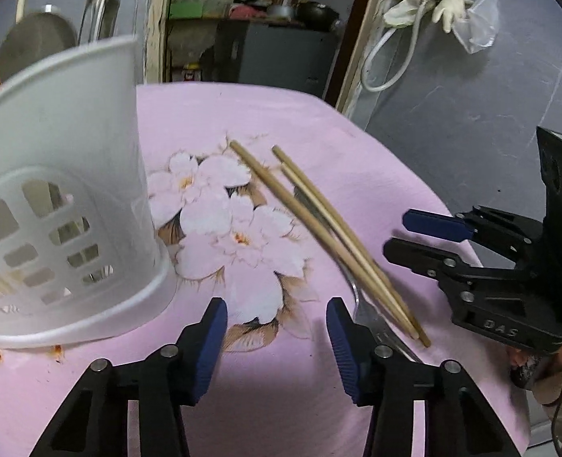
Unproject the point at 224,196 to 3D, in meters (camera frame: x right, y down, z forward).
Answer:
(-0.045, -0.025, 0.191)

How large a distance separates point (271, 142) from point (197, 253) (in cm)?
16.7

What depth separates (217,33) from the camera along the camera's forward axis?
42.53 inches

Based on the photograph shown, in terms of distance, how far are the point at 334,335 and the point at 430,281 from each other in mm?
126

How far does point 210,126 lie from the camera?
0.26 metres

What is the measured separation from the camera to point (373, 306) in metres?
0.15

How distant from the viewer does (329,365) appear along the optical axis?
120 millimetres

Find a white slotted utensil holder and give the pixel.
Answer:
[52, 219]

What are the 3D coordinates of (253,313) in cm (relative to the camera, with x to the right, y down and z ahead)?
(-1.5, 4.8, 13.2)

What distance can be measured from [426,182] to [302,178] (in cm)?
71.4

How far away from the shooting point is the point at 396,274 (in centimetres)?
17.5

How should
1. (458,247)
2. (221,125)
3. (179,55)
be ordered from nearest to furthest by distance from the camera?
(458,247) → (221,125) → (179,55)

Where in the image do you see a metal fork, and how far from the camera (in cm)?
[370,315], 14.7 cm

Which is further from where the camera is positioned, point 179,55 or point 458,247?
point 179,55

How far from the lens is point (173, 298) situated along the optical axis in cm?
12.9

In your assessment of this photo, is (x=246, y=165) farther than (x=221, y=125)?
No

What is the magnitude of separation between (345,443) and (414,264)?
0.377 feet

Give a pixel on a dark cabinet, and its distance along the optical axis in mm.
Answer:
[273, 54], 927 mm

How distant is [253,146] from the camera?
0.830ft

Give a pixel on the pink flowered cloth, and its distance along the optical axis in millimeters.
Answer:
[273, 392], 105 millimeters

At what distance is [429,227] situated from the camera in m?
0.17
